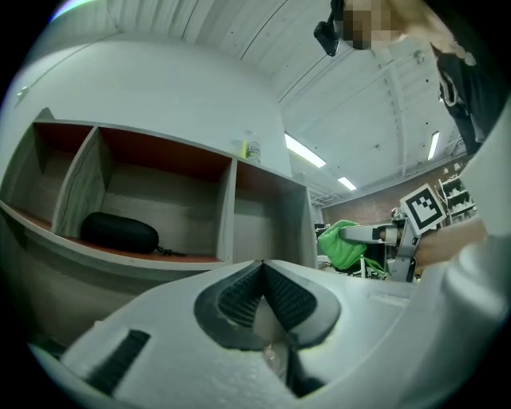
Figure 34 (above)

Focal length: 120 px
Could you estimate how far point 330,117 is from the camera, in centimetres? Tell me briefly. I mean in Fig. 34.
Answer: The camera sees point 330,117 at a depth of 157.3 centimeters.
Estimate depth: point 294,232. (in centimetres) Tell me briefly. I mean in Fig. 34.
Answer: Measured from the camera, point 294,232 is 39.1 centimeters away.
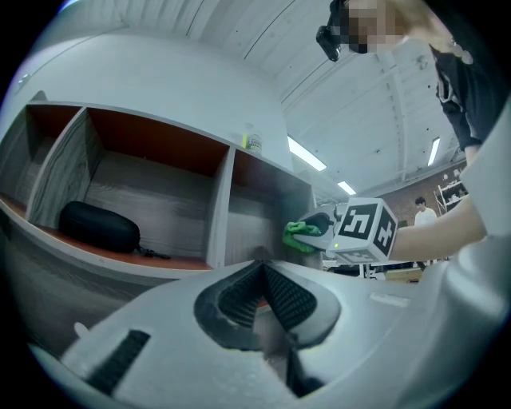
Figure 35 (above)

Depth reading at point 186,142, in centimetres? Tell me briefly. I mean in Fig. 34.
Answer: From the lens, point 186,142 is about 19.9 centimeters away.
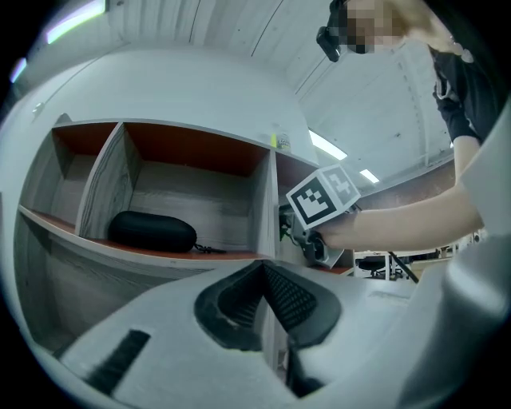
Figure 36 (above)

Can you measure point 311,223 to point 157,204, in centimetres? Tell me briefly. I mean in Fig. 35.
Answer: distance from point 311,223 to point 157,204 is roughly 35.0 centimeters
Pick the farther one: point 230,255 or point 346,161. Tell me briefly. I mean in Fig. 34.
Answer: When point 230,255 and point 346,161 are compared by camera distance, the farther is point 346,161.
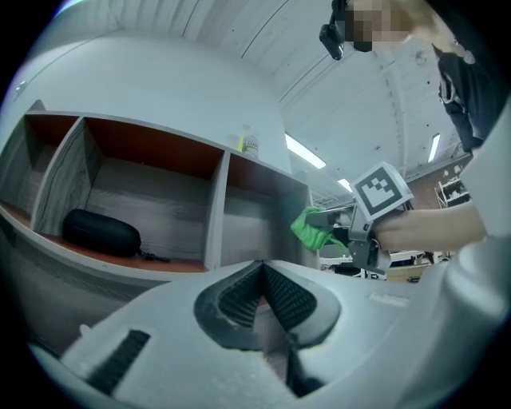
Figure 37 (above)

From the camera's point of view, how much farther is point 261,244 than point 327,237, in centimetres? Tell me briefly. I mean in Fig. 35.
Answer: The camera's distance to point 261,244 is greater than its distance to point 327,237 by 14.1 centimeters.
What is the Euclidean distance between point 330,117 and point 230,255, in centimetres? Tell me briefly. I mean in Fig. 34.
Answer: The direct distance between point 330,117 and point 230,255 works out to 238.9 centimeters.
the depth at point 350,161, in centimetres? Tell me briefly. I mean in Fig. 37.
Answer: The distance between the lens and point 350,161 is 248.1 centimeters.
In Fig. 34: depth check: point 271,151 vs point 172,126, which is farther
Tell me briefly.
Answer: Ranking point 271,151 and point 172,126 by depth, the farther comes out as point 271,151.
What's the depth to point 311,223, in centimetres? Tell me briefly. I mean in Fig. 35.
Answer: Seen from the camera, point 311,223 lies at a depth of 27.0 centimeters.
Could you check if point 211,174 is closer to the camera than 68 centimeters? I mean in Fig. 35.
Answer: Yep.
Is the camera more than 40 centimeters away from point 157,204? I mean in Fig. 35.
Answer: Nope.
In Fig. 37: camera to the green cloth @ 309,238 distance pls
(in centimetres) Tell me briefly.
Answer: Measured from the camera, the green cloth @ 309,238 is 25.7 centimeters away.
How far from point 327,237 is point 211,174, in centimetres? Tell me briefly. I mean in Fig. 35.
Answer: The distance of point 211,174 from point 327,237 is about 29.4 centimeters.
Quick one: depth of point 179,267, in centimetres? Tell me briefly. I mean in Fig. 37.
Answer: Point 179,267 is at a depth of 14.8 centimeters.
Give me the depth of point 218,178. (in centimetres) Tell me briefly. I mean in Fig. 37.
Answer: The distance between the lens and point 218,178 is 19.9 centimeters.
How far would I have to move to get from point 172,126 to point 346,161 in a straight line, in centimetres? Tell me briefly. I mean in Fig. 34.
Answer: A straight line from point 172,126 to point 346,161 would be 348.9 centimeters long.
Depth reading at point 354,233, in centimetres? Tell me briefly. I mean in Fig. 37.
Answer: The camera sees point 354,233 at a depth of 14.8 centimeters.
